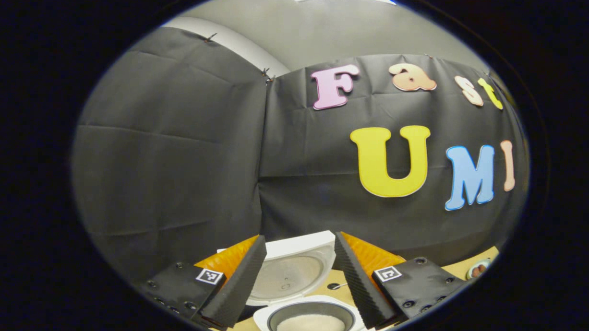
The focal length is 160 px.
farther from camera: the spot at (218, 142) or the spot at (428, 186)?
The spot at (218, 142)
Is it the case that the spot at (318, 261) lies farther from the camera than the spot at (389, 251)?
No
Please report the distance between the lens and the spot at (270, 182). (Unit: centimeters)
79.3 centimetres
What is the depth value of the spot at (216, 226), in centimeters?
58.1 centimetres
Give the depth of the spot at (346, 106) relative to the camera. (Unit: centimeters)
66.5 centimetres
